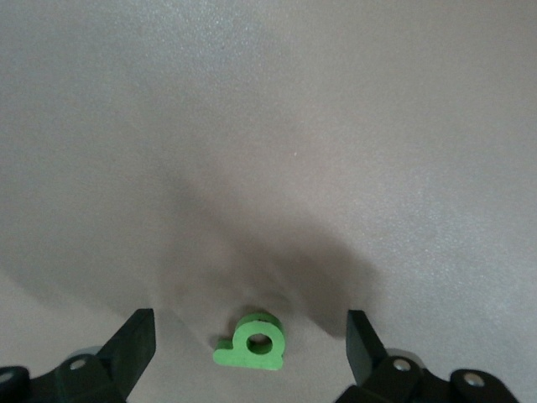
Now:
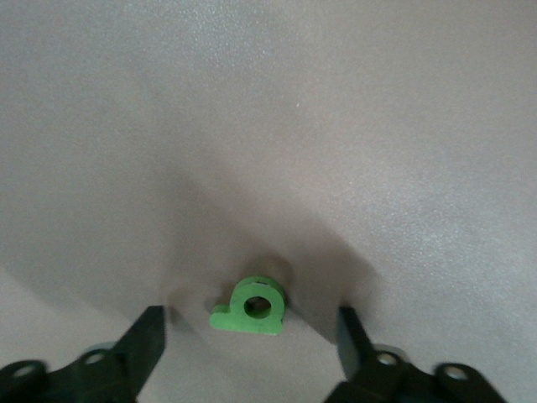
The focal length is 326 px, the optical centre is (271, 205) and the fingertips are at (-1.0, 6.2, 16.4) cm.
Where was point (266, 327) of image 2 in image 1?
[267, 362]
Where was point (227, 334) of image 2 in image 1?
[230, 368]
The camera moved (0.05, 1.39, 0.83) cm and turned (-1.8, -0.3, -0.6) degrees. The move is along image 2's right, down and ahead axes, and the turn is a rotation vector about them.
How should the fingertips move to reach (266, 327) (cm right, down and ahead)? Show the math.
Match in image 1: (267, 362)
Lens distortion: small
Without the rotation = (267, 362) rotated by (1.8, 0.3, 0.6) degrees = (267, 350)
Shift in y = 350 - 327 = 23 px
Pixels from centre = 350 - 205 = 145 px
Depth = (focal length · move down - pixels from centre · move ahead) / shift = (326 · 1.39 - 145 · 0.83) / 23 = (453.14 - 120.35) / 23 = 332.79 / 23 = 14.5 cm
Right of the camera = (x - centre x) · depth / focal length = (266 - 271) · 14.5 / 326 = -0.2 cm
Down from the camera = (y - centre y) · depth / focal length = (327 - 205) · 14.5 / 326 = 5.4 cm
Offset = (right, down, depth) - fingertips = (-0.2, 5.4, 14.5) - (-1.0, 6.2, 16.4) = (0.8, -0.8, -1.9) cm
If I closed now, would that point be between the fingertips? yes
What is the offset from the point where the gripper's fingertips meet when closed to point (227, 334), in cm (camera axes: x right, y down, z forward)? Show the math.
Match in image 1: (230, 368)
Lens distortion: small
Without the rotation = (230, 368) rotated by (1.8, 0.3, 0.6) degrees = (231, 355)
Shift in y = 355 - 334 = 21 px
Pixels from centre = 355 - 205 = 150 px
Depth = (focal length · move down - pixels from centre · move ahead) / shift = (326 · 1.39 - 150 · 0.83) / 21 = (453.14 - 124.5) / 21 = 328.64 / 21 = 15.6 cm
Right of the camera = (x - centre x) · depth / focal length = (227 - 271) · 15.6 / 326 = -2.1 cm
Down from the camera = (y - centre y) · depth / focal length = (334 - 205) · 15.6 / 326 = 6.2 cm
Offset = (right, down, depth) - fingertips = (-2.1, 6.2, 15.6) - (-1.0, 6.2, 16.4) = (-1.1, 0.0, -0.8) cm
If I closed now, would that point be between the fingertips? yes
